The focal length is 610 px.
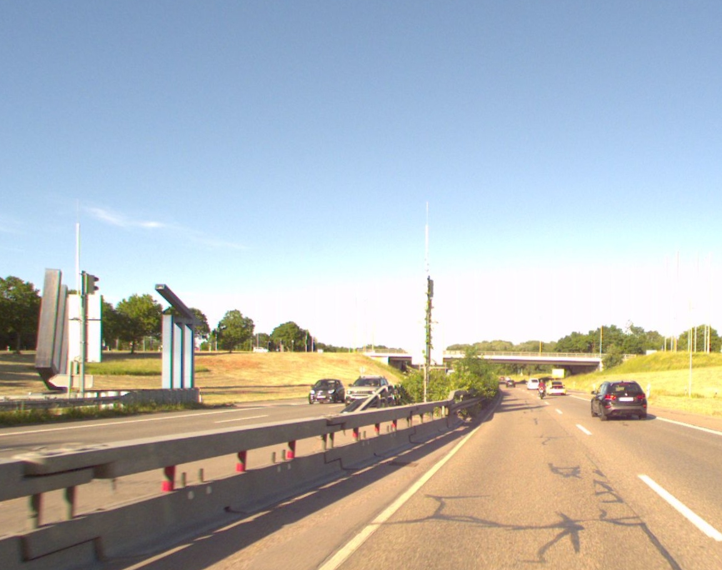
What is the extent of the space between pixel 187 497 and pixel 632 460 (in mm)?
7652

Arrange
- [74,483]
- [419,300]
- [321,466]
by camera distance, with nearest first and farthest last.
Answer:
[74,483]
[321,466]
[419,300]

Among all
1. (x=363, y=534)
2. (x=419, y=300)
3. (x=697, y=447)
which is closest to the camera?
(x=363, y=534)

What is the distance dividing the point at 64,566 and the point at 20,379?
318 feet

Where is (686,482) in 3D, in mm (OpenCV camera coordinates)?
(4552, 2699, 7501)

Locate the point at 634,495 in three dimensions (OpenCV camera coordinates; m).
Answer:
(3.45, 2.62, 6.93)

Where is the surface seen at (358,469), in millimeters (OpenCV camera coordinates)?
(-15, 3019, 10149)

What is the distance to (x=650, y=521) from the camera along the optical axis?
5583 millimetres

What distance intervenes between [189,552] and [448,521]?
2.48 meters

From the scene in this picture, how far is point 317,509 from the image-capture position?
7181 millimetres

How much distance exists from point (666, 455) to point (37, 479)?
990cm

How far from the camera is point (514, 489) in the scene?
26.1ft

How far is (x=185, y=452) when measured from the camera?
6.32 meters

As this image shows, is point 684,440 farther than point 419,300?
No

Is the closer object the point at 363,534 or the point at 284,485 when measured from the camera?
the point at 363,534

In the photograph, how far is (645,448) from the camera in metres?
11.7

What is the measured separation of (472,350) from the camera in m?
34.2

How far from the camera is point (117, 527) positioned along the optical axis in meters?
5.59

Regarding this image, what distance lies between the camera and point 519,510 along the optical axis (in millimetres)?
6642

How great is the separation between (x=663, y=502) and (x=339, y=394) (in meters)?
33.5

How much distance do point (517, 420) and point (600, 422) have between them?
3611mm

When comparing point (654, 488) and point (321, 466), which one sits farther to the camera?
point (321, 466)

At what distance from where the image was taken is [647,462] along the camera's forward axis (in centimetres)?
980
